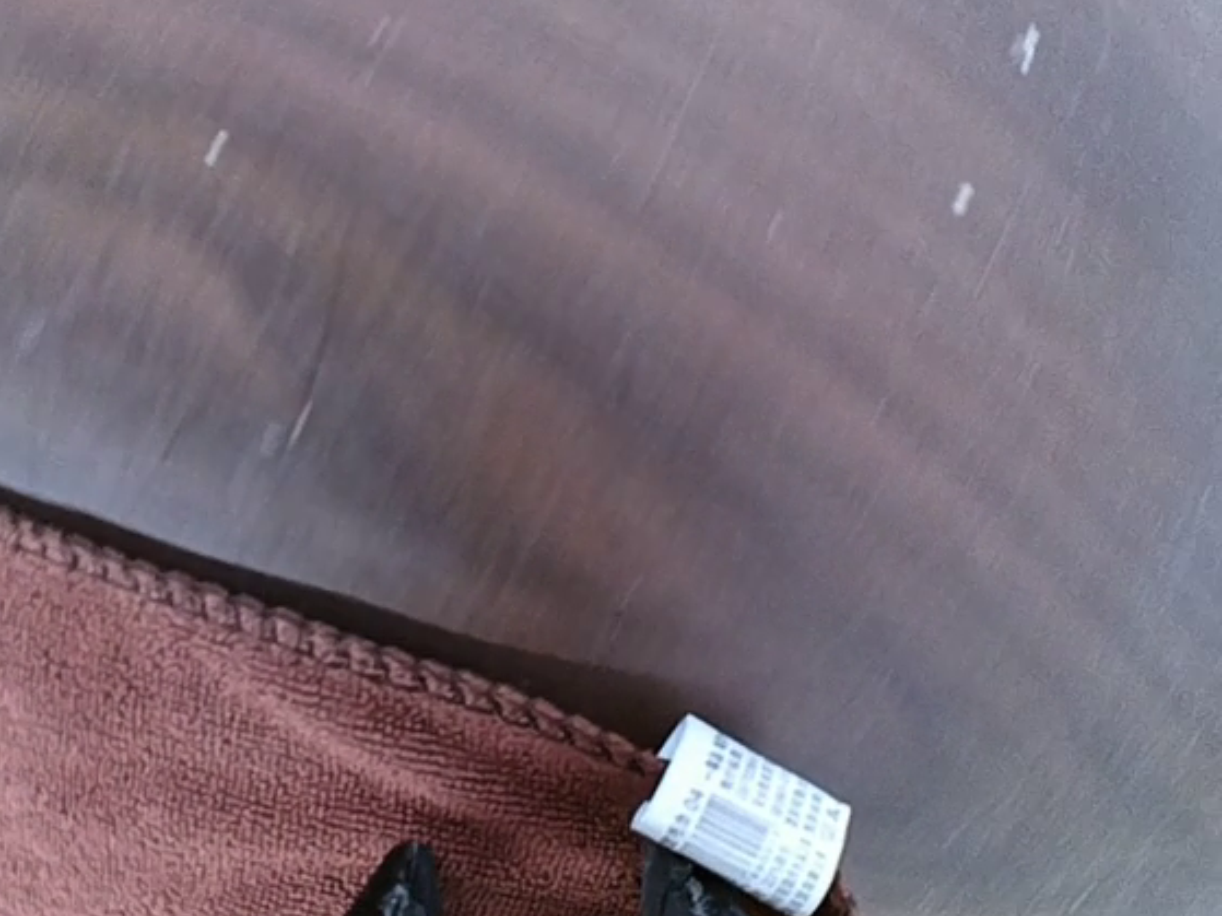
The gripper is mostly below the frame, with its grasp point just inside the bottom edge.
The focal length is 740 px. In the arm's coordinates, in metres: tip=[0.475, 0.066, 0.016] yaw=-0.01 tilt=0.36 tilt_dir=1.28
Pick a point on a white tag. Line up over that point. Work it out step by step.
White tag: pixel (737, 814)
Where the gripper would land: (543, 869)
Offset right in the image ≈ 0.022 m
Offset up in the image ≈ 0.015 m
Image right, in the arm's axes = (cos(yaw), sin(yaw)) = (cos(-0.01), sin(-0.01)) = (1.000, -0.010)
Image up, in the arm's axes = (-sin(yaw), cos(yaw)) = (0.010, 1.000)
Move = offset right × image right + offset up × image up = 0.022 × (1.000, -0.010) + 0.015 × (0.010, 1.000) = (0.022, 0.015) m
Goal = tip + move = (0.475, 0.066) + (0.022, 0.015) = (0.497, 0.081) m
Distance to move = √(0.022² + 0.015²) = 0.027 m
Lined up already (within 0.02 m)? 0.027 ≥ 0.02, so no
